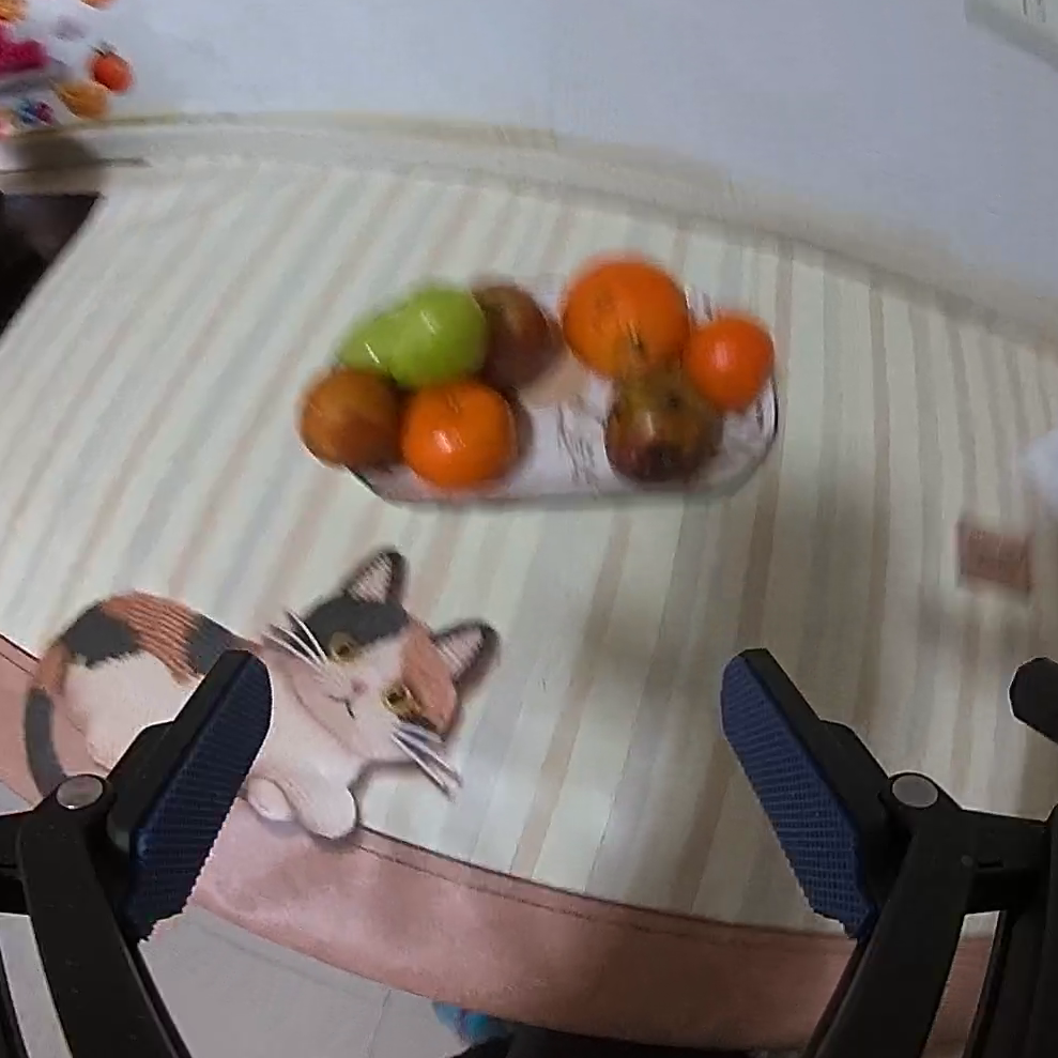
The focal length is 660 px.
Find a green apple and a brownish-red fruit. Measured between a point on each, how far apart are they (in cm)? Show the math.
Green apple: pixel (431, 339), depth: about 32.0 cm
Brownish-red fruit: pixel (348, 422), depth: about 32.4 cm
Offset in the image plane: about 5.8 cm
Depth offset = 32.4 - 32.0 = 0.4 cm
Total distance = sqrt(offset in the image plane^2 + depth offset^2) = sqrt(5.8^2 + 0.4^2) = 5.8 cm
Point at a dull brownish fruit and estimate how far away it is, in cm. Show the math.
Location: (520, 330)
Opposite edges: (513, 285), (522, 387)
Size in pixels = sqrt((522 - 513)^2 + (387 - 285)^2) = 102 px
Real size: about 6.1 cm
Distance = focal length * real size / size in pixels = 660 * 6.1 / 102 = 39.5 cm
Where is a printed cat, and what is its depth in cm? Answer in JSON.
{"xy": [366, 687], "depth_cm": 33.4}
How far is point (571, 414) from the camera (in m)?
0.401
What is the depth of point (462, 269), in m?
0.470
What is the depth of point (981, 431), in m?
0.398
